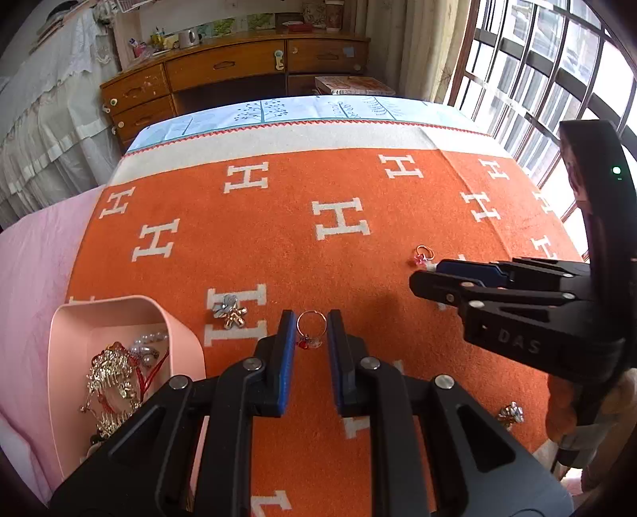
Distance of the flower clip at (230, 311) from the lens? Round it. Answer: about 16 cm
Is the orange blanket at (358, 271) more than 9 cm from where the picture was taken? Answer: yes
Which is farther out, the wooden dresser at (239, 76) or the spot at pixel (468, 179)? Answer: the wooden dresser at (239, 76)
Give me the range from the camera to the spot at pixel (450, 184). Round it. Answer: about 25 cm
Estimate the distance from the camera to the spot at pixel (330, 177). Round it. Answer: about 25 cm
